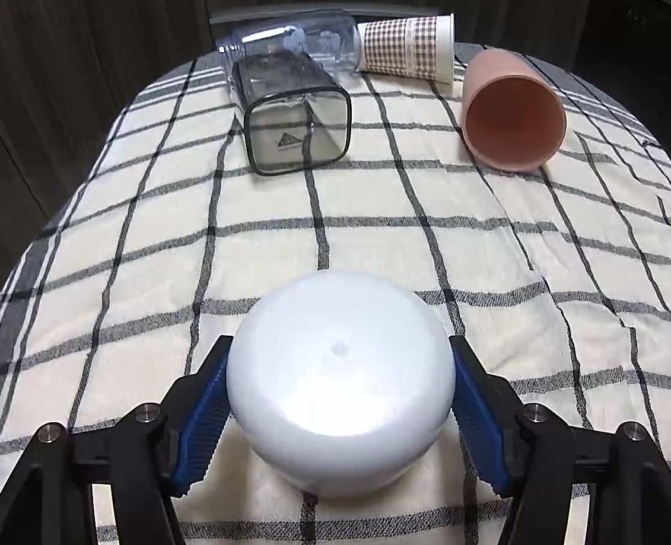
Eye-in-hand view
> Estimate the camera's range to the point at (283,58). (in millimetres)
about 232 mm
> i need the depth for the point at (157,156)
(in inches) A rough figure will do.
about 10 in
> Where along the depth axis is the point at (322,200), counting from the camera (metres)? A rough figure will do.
about 0.21 m
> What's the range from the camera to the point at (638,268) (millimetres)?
about 177 mm
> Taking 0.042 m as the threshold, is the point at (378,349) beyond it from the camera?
yes
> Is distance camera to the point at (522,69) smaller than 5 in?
no
